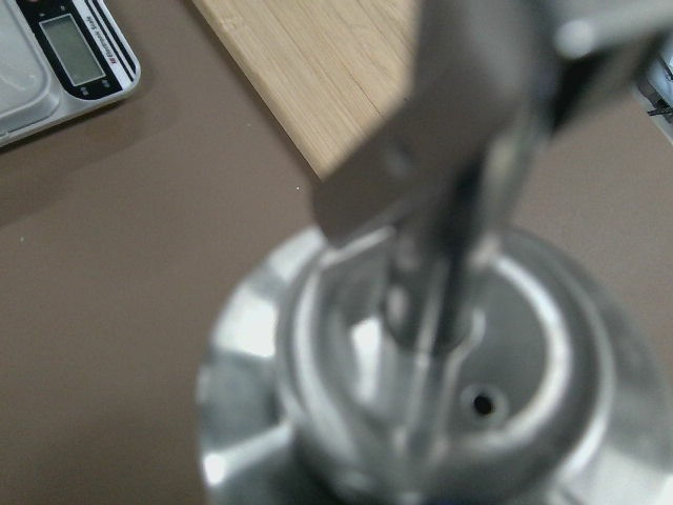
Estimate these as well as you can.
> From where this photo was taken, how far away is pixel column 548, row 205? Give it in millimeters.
Approximately 390 millimeters.
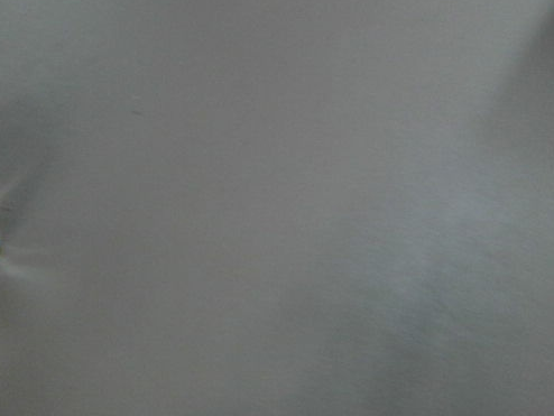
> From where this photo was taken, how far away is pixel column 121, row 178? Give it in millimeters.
Approximately 297 millimeters.
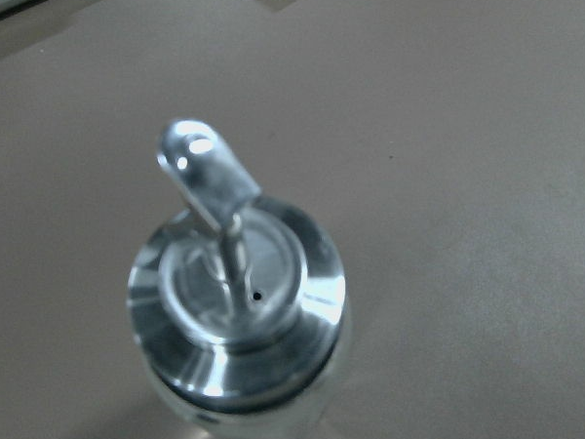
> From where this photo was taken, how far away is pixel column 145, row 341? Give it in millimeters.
Approximately 103 millimeters.
